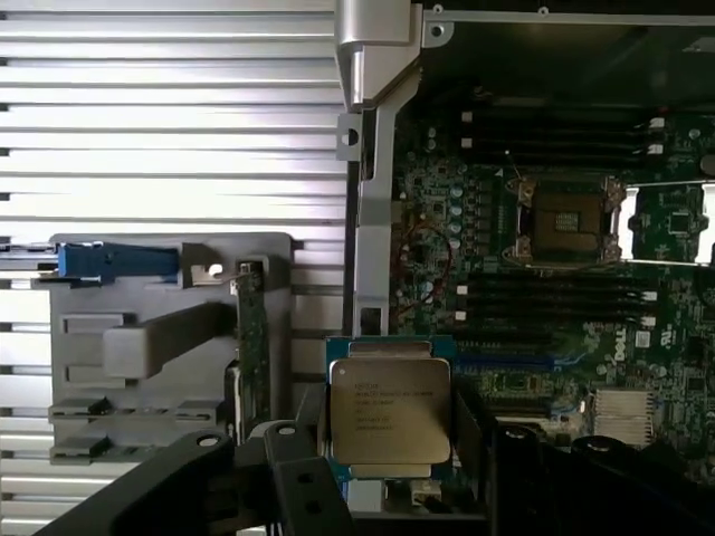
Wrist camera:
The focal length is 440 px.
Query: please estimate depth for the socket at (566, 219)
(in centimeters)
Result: About 36.1 centimeters.
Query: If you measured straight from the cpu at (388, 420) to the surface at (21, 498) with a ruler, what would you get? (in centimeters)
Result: About 44.6 centimeters.
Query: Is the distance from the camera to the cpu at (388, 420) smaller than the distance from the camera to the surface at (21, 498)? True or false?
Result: True.
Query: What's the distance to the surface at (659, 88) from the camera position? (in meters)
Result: About 0.314 meters.
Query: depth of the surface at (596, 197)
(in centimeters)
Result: About 35.9 centimeters.
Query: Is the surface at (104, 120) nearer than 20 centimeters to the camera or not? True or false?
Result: False.
